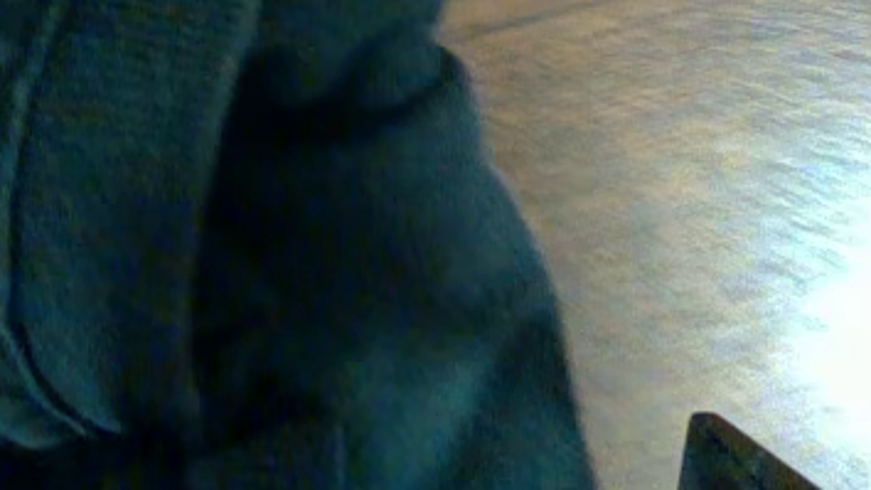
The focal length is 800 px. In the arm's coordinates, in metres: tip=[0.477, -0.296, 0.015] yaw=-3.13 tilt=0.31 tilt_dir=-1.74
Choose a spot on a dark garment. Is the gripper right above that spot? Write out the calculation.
Dark garment: at (82, 210)
Going straight down, the gripper lands at: (429, 457)
Offset right in the image: about -0.038 m
Offset up in the image: about 0.031 m
Image right, in the arm's axes = (cos(yaw), sin(yaw)) = (cos(-3.13), sin(-3.13)) = (-1.000, -0.012)
Image up, in the arm's axes = (-sin(yaw), cos(yaw)) = (0.012, -1.000)
Move = offset right * image right + offset up * image up = -0.038 * (-1.000, -0.012) + 0.031 * (0.012, -1.000) = (0.038, -0.031) m
New position = tip + move = (0.477, -0.296) + (0.038, -0.031) = (0.515, -0.327) m
Distance to move = sqrt(0.038^2 + (-0.031)^2) = 0.049 m
Lined up (within 0.02 m)? 0.049 >= 0.02, so no
